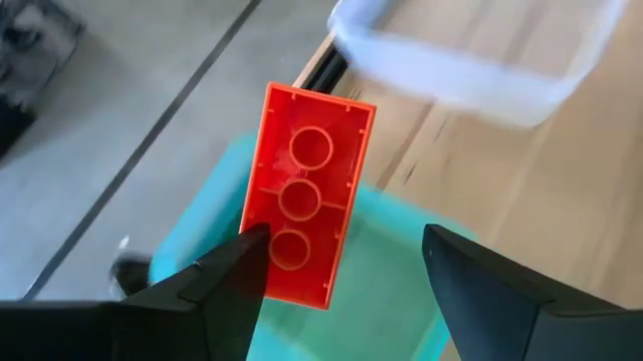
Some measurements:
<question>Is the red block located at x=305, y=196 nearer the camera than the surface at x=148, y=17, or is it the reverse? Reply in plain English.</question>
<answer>Of the red block located at x=305, y=196 and the surface at x=148, y=17, nearest the camera position is the red block located at x=305, y=196.</answer>
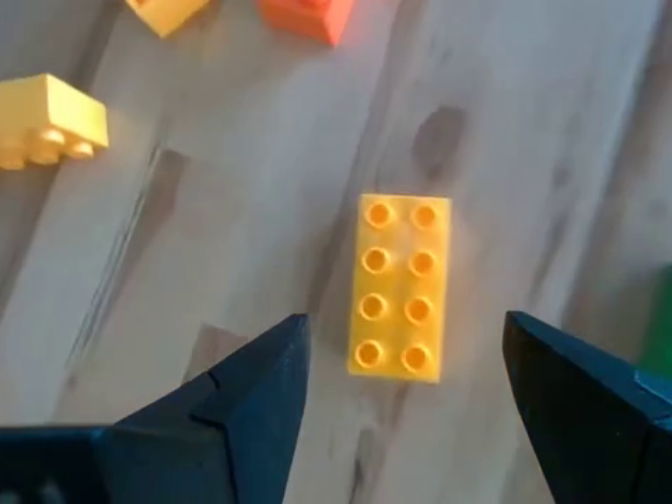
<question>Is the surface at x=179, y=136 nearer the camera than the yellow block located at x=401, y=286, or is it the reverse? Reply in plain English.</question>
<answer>Of the surface at x=179, y=136 and the yellow block located at x=401, y=286, nearest the camera position is the yellow block located at x=401, y=286.</answer>
